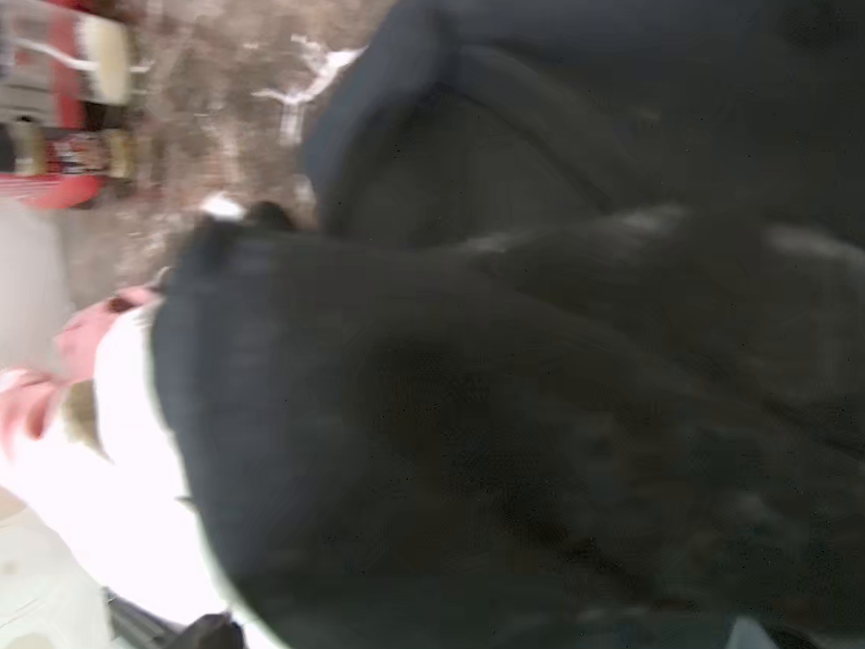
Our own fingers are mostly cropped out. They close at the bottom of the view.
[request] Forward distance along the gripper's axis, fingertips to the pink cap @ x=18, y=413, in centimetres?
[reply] 22.1
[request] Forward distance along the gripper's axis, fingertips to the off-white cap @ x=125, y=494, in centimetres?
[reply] 11.8
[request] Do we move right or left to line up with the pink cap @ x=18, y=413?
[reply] left
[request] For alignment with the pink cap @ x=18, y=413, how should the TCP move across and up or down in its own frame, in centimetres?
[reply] left 31.3, down 10.3
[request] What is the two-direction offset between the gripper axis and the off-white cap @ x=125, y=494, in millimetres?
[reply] left 166, down 75
